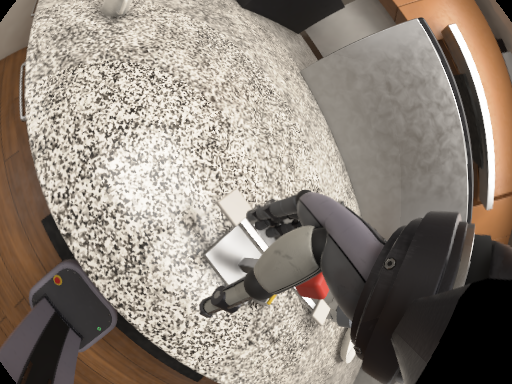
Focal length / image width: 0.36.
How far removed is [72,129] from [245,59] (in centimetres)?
55.5

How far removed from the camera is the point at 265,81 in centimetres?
57.0

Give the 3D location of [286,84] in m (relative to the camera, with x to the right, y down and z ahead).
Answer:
(0.127, -0.448, 0.675)

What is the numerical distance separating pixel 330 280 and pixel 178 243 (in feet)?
0.93

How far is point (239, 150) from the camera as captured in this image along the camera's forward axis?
425 mm

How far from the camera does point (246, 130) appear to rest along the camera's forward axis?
0.45 meters

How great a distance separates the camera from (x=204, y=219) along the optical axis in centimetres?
33.2

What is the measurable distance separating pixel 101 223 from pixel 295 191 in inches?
19.44

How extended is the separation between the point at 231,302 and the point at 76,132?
0.33 meters

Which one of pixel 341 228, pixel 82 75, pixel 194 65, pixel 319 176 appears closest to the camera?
pixel 341 228

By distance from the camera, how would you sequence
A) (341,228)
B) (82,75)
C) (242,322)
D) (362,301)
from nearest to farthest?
(362,301)
(341,228)
(82,75)
(242,322)

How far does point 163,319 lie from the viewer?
232 mm

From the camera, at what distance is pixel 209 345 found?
26.9cm

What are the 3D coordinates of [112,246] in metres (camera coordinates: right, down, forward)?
(-0.215, 0.081, 0.210)

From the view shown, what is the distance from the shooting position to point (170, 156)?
306 mm

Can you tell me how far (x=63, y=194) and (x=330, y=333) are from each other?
94.5cm

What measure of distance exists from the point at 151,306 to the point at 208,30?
739 mm

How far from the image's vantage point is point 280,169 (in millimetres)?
520

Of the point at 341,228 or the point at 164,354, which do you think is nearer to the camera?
the point at 341,228

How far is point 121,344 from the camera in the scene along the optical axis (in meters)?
0.65

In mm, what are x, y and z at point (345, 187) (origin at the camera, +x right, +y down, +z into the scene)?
(467, -23, 889)

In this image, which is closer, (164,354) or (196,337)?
(196,337)

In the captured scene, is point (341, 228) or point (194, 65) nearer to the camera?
point (341, 228)
